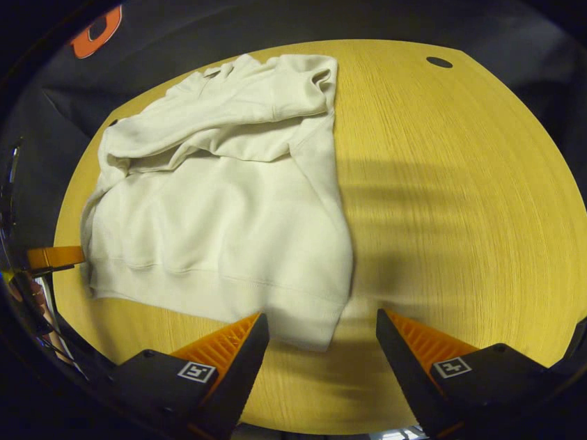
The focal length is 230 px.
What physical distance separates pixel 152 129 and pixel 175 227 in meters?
0.287

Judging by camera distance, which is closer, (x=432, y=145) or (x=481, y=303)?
(x=481, y=303)

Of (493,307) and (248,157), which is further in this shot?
(248,157)

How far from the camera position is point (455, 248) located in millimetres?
153

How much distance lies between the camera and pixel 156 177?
25.7cm

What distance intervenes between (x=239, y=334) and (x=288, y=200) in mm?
132

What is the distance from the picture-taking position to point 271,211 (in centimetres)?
19.9

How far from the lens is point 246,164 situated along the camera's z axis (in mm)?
228

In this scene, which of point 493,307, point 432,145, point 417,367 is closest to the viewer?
point 417,367

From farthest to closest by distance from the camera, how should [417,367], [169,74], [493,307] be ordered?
[169,74], [493,307], [417,367]

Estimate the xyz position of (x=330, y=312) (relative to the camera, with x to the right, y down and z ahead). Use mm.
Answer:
(27, 81, 158)

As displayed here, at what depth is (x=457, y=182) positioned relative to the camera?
17.3 cm

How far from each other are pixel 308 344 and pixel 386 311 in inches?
2.75

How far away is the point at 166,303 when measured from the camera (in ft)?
0.628

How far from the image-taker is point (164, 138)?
0.213 m

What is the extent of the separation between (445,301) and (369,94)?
291mm

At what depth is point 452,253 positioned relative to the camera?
0.153 m

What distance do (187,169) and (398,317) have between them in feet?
0.855

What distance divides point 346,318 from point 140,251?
21.6 cm

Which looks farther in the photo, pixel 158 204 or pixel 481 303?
pixel 158 204

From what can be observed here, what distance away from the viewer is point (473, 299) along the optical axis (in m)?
0.132

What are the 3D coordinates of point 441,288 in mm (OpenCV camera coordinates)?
(119, 65, 145)

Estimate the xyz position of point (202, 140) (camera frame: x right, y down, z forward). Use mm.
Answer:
(-99, -94, 210)
